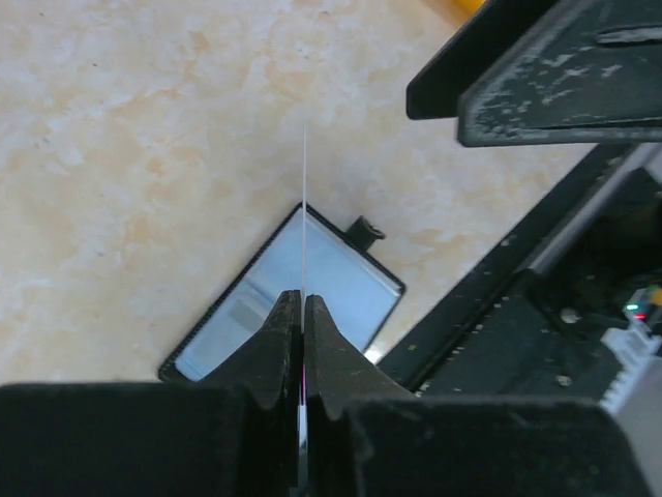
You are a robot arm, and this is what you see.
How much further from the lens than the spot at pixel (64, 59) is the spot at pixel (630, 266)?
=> 7 cm
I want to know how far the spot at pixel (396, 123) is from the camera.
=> 38 cm
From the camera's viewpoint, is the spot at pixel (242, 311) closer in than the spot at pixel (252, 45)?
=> yep
